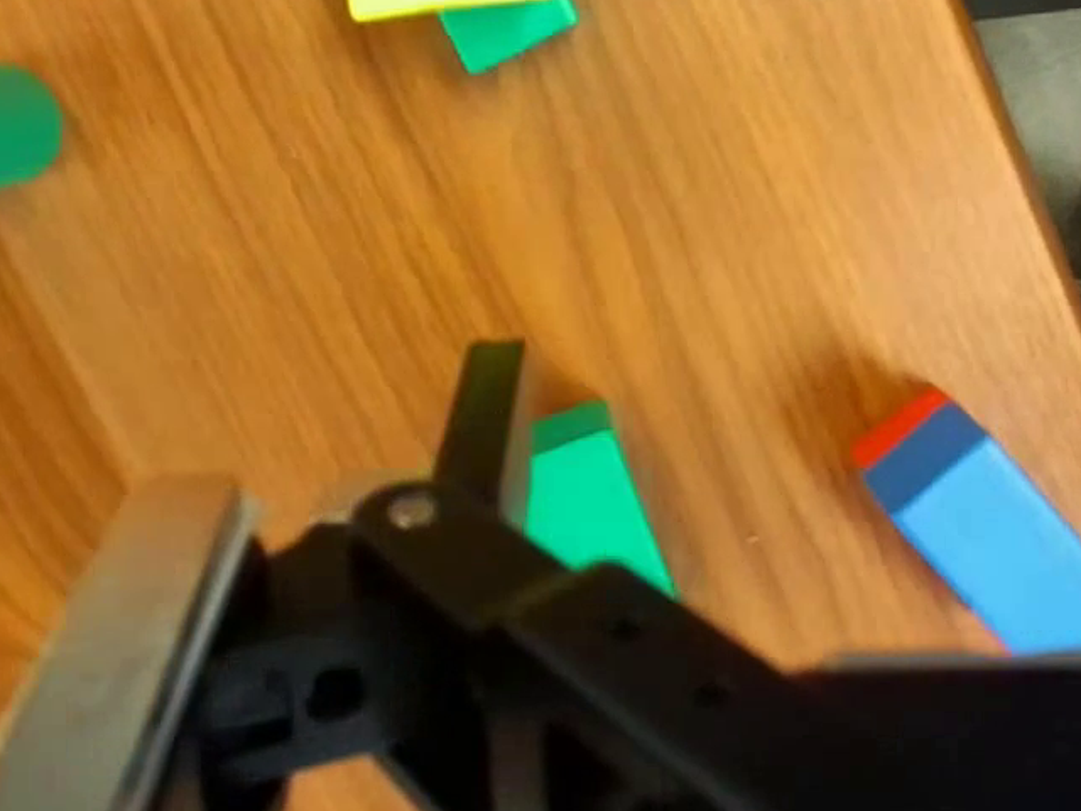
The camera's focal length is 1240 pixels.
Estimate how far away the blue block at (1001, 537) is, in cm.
30.1
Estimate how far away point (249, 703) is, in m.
0.099
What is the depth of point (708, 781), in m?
0.073
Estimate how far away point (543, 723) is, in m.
0.089
